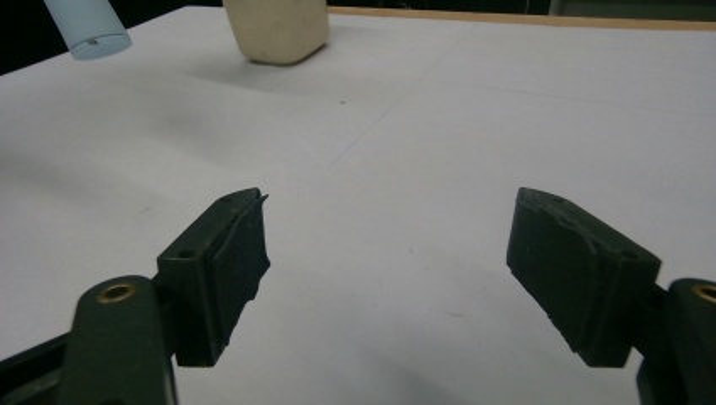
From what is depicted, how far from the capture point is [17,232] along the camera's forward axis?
220 millimetres

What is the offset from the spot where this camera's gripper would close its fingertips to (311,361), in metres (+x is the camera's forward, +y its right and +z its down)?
(0.028, -0.026, 0.055)

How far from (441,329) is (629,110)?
207 mm

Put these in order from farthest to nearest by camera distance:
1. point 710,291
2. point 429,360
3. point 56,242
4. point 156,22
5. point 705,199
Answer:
point 156,22
point 56,242
point 705,199
point 429,360
point 710,291

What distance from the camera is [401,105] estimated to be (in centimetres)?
28.1

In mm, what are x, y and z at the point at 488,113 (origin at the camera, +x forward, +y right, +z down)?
(256, 92, -62)

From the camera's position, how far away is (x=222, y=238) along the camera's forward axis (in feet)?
0.247

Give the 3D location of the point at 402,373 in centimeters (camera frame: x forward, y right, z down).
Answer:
(13.3, 1.7, 6.3)

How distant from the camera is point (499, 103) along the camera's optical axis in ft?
0.869

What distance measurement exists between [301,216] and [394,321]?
80 mm

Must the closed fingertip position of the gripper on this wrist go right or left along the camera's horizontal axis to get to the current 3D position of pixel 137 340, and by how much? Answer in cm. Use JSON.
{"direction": "left", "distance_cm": 4.2}

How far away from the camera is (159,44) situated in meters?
0.475

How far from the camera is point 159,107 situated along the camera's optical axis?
13.03 inches

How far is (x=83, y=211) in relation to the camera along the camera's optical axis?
22.8cm

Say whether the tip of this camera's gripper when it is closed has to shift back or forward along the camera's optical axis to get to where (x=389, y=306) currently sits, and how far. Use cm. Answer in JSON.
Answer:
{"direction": "forward", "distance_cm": 4.2}

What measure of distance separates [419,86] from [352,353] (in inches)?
8.89

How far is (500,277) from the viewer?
0.521ft

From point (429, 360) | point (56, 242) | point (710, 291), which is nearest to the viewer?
point (710, 291)

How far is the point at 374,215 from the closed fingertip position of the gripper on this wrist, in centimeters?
8.3

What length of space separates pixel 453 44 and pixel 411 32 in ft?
0.199

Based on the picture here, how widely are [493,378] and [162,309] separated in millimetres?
112

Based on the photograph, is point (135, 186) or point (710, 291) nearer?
point (710, 291)

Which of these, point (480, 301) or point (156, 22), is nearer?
point (480, 301)

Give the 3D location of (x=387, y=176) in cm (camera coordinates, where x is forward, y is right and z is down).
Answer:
(21.9, 1.8, -1.5)

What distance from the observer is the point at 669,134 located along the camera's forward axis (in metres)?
0.217

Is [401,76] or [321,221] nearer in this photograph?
[321,221]
